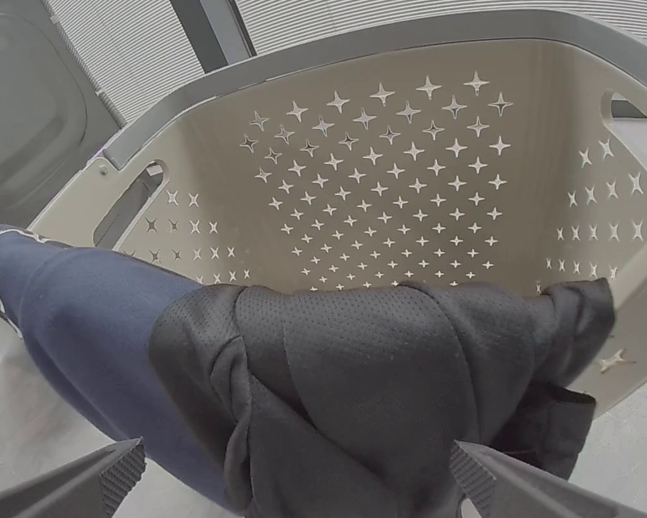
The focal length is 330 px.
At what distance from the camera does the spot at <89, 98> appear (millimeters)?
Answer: About 445 mm.
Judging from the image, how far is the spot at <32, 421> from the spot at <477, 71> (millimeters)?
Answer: Looks like 904 mm.
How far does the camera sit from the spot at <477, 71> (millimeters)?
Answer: 240 mm.
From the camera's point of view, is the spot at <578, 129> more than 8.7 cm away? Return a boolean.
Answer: True
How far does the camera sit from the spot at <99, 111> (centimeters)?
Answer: Around 46.8 cm.
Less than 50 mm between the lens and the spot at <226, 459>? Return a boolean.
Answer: False
